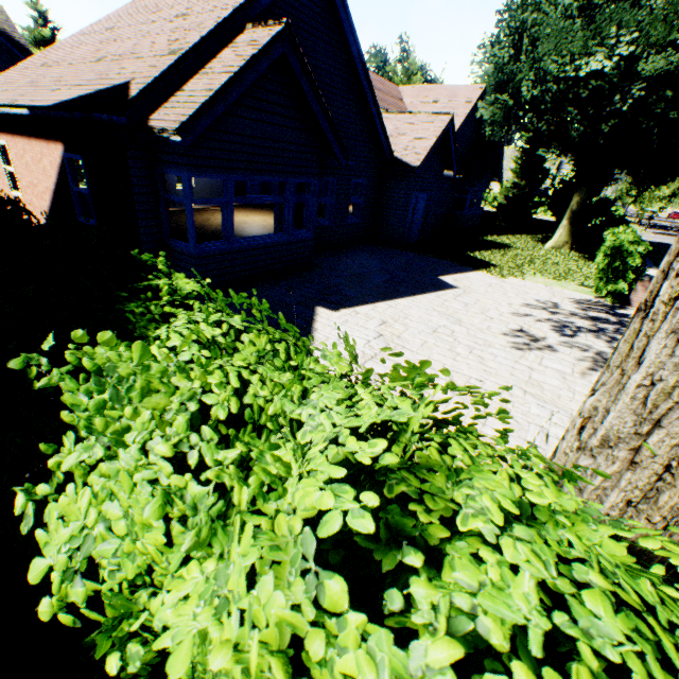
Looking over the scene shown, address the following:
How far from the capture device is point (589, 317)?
9.41 meters

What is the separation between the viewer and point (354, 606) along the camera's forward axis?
89 cm

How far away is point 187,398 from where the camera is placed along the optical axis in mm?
1173

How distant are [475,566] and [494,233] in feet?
79.2

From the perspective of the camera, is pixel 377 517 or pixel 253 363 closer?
pixel 253 363

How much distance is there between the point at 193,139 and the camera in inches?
238

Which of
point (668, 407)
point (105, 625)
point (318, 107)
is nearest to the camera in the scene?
point (105, 625)

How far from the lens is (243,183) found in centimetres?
2072

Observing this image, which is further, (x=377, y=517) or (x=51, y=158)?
(x=51, y=158)

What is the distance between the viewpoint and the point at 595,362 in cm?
695

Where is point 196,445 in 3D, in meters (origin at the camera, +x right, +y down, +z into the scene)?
(-0.46, 0.34, 1.09)

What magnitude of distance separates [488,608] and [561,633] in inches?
13.3

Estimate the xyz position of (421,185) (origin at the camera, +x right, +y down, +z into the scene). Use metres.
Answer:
(3.74, -7.02, 15.44)

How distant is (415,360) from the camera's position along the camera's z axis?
623 centimetres

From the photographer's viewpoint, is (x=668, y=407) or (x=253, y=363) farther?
(x=253, y=363)

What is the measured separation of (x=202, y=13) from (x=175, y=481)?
10.4 metres

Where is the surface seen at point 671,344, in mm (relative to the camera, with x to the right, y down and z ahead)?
(997, 14, 1021)

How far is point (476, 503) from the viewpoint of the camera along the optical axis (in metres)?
1.10

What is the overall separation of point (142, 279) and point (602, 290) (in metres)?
13.1

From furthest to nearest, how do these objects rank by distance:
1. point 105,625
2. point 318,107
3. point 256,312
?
1. point 318,107
2. point 256,312
3. point 105,625

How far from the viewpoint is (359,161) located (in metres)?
13.0

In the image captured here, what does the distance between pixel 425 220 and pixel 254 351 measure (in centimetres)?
1748

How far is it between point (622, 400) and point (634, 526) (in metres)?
0.44
